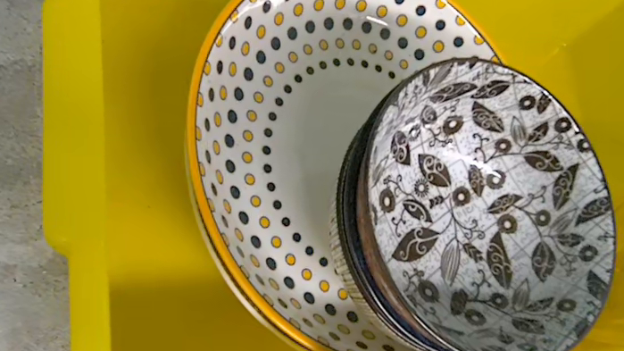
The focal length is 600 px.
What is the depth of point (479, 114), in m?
0.273
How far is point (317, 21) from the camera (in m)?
0.329
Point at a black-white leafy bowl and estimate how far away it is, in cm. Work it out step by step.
Pixel: (473, 219)
Edge pixels: (339, 188), (616, 234)
Size in pixels = sqrt((616 - 339)^2 + (234 - 188)^2) = 281 px
Physical size ≈ 12.1 cm
Distance = focal length * physical size / size in pixels = 600 * 12.1 / 281 = 25.8 cm
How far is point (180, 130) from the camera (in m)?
0.319
